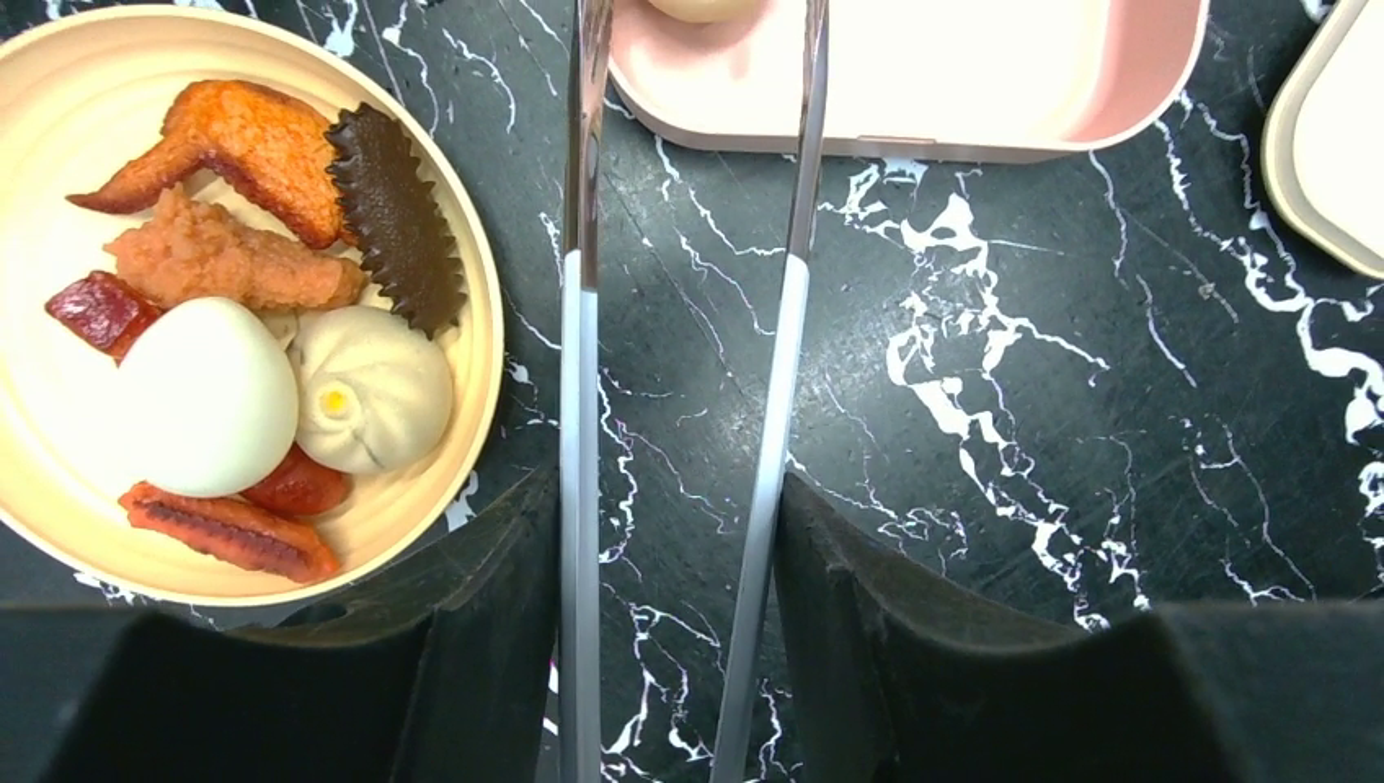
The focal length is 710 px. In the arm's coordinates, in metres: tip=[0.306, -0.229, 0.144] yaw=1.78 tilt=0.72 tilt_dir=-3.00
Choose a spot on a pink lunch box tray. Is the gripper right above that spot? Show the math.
Pink lunch box tray: at (973, 80)
Where the gripper would land: (652, 391)
Error right in the picture ≈ 0.116 m
Error up in the picture ≈ 0.114 m
Picture right, in the arm's axes = (cos(yaw), sin(yaw)) = (cos(1.78), sin(1.78)) = (-0.208, 0.978)
Picture up, in the arm's axes = (-sin(yaw), cos(yaw)) = (-0.978, -0.208)
Move = error right · picture right + error up · picture up = 0.116 · (-0.208, 0.978) + 0.114 · (-0.978, -0.208) = (-0.136, 0.090) m
New position = tip + move = (0.306, -0.229) + (-0.136, 0.090) = (0.170, -0.139) m
Length of the move = √((-0.136)² + 0.090²) = 0.163 m
Lined up (within 0.02 m)? 0.163 ≥ 0.02, so no
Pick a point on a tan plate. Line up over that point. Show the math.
Tan plate: at (98, 69)
Where the gripper would land: (652, 391)
Error right in the picture ≈ -0.175 m
Error up in the picture ≈ 0.108 m
Picture right, in the arm's axes = (cos(yaw), sin(yaw)) = (cos(1.78), sin(1.78)) = (-0.208, 0.978)
Picture up, in the arm's axes = (-sin(yaw), cos(yaw)) = (-0.978, -0.208)
Move = error right · picture right + error up · picture up = -0.175 · (-0.208, 0.978) + 0.108 · (-0.978, -0.208) = (-0.069, -0.194) m
New position = tip + move = (0.306, -0.229) + (-0.069, -0.194) = (0.237, -0.423) m
Length of the move = √((-0.069)² + (-0.194)²) = 0.206 m
Lined up already (within 0.02 m)? 0.206 ≥ 0.02, so no
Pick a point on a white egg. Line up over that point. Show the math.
White egg: at (209, 387)
Where the gripper would land: (652, 391)
Error right in the picture ≈ -0.126 m
Error up in the picture ≈ 0.012 m
Picture right, in the arm's axes = (cos(yaw), sin(yaw)) = (cos(1.78), sin(1.78)) = (-0.208, 0.978)
Picture up, in the arm's axes = (-sin(yaw), cos(yaw)) = (-0.978, -0.208)
Move = error right · picture right + error up · picture up = -0.126 · (-0.208, 0.978) + 0.012 · (-0.978, -0.208) = (0.014, -0.126) m
New position = tip + move = (0.306, -0.229) + (0.014, -0.126) = (0.320, -0.355) m
Length of the move = √(0.014² + (-0.126)²) = 0.127 m
Lined up already (within 0.02 m)? 0.127 ≥ 0.02, so no
